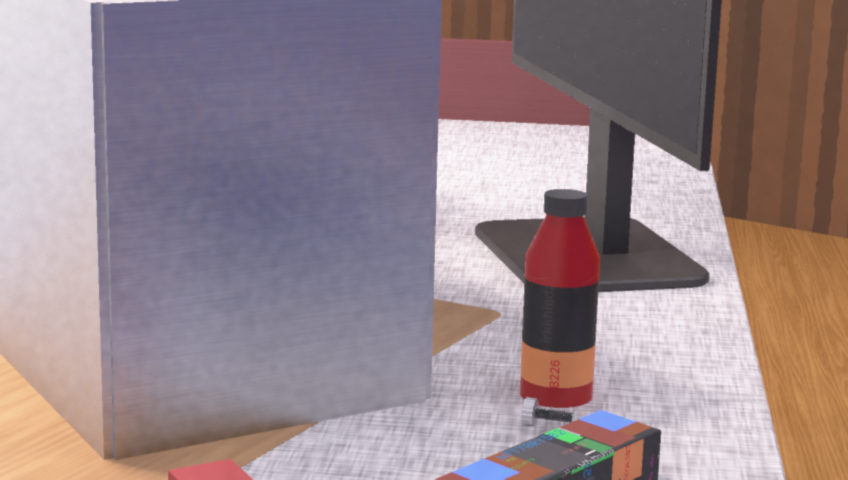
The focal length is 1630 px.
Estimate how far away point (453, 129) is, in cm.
208.6
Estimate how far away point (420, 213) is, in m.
1.11
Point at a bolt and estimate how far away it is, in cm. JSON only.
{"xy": [541, 413], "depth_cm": 110.4}
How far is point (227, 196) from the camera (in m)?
1.03
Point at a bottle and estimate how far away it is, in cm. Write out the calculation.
Pixel: (560, 305)
Endpoints: (555, 407), (566, 189)
Size in pixels = √((566 - 555)² + (407 - 189)²) = 218 px
Actual size ≈ 15.4 cm
Distance from the camera = focal length × actual size / size in pixels = 1630 × 15.4 / 218 = 115.1 cm
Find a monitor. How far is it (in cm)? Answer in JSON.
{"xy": [633, 89], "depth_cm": 137.3}
